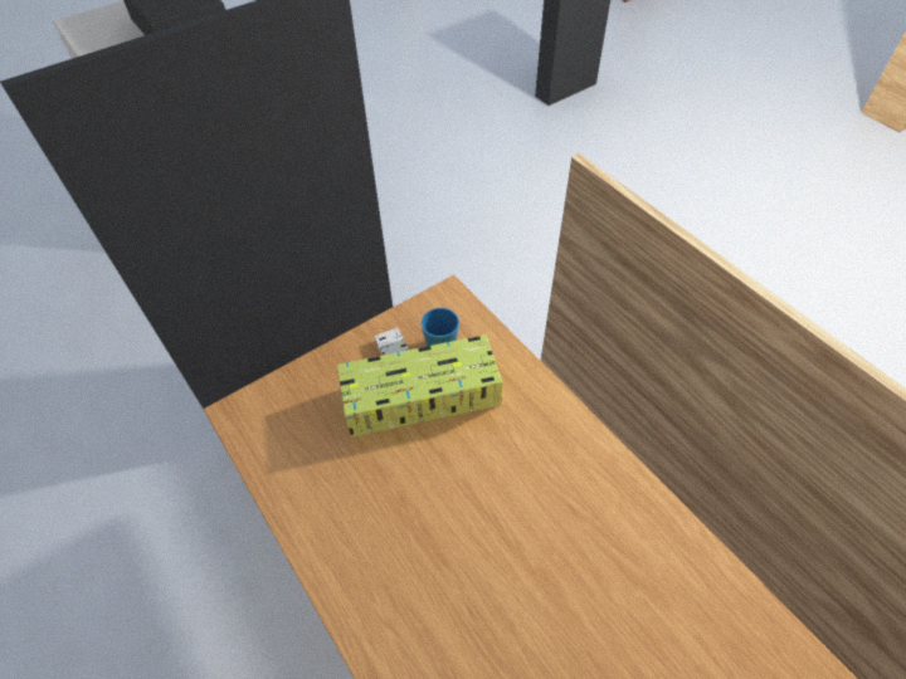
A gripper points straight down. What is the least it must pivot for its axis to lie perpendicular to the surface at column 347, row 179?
90°.
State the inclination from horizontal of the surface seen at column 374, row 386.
0°.
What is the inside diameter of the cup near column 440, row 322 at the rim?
0.061m.
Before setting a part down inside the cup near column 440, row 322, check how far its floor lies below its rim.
0.066m.
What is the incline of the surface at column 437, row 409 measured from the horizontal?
90°.
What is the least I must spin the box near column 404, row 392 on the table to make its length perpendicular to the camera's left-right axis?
78°.
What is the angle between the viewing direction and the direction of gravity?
38°.
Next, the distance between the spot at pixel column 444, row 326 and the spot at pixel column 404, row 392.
0.183m.
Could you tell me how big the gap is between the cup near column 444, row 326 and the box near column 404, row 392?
0.010m.
